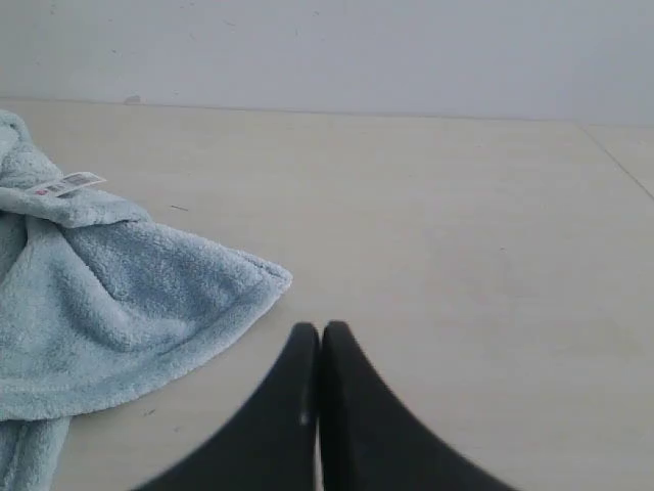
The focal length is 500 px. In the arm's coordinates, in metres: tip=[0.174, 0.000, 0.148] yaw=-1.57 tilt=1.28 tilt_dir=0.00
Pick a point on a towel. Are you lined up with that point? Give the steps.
Towel: pixel (133, 296)
Spot straight below the gripper: below the picture
Error right in the picture ~ -0.120 m
Error up in the picture ~ 0.158 m
Picture right, in the arm's axes = (cos(yaw), sin(yaw)) = (cos(-1.57), sin(-1.57)) = (0.001, -1.000)
Picture up, in the arm's axes = (-sin(yaw), cos(yaw)) = (1.000, 0.001)
Move = error right * picture right + error up * picture up = -0.120 * (0.001, -1.000) + 0.158 * (1.000, 0.001) = (0.158, 0.120) m
New position = tip + move = (0.174, 0.000) + (0.158, 0.120) = (0.332, 0.120) m
Length of the move = sqrt(0.158**2 + 0.120**2) = 0.198 m
Lined up (within 0.02 m)? 0.198 >= 0.02, so no
